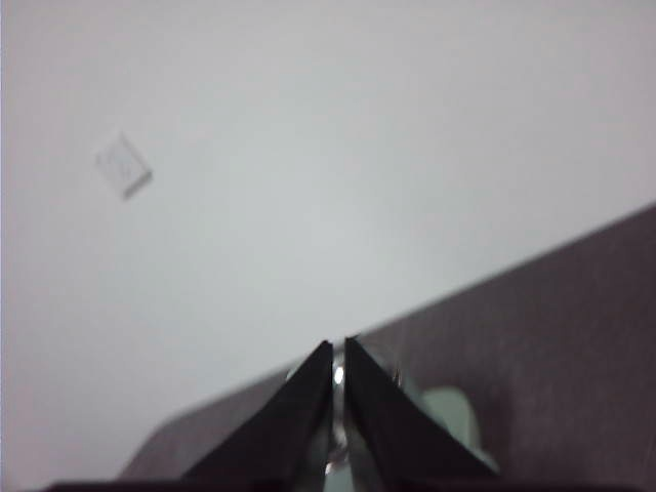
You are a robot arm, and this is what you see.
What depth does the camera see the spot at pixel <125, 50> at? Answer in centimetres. 75.6
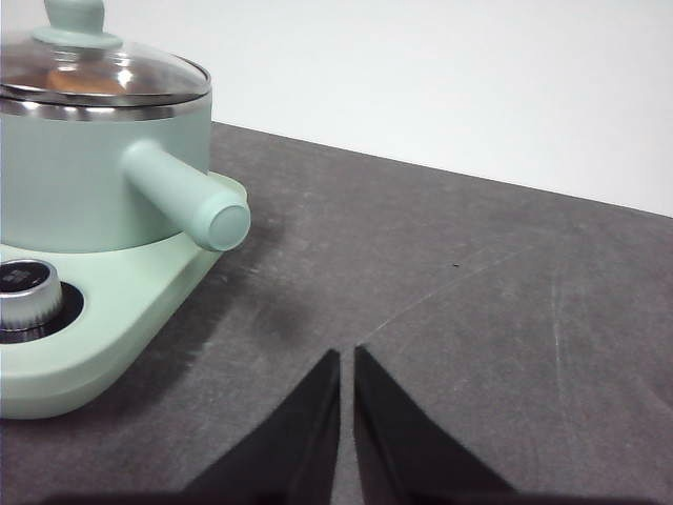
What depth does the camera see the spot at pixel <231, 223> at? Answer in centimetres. 22.9
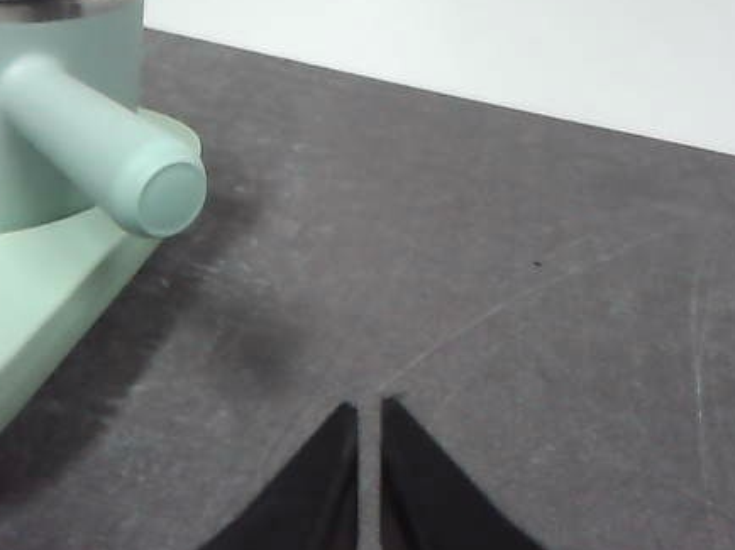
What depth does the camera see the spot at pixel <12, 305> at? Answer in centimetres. 25.6
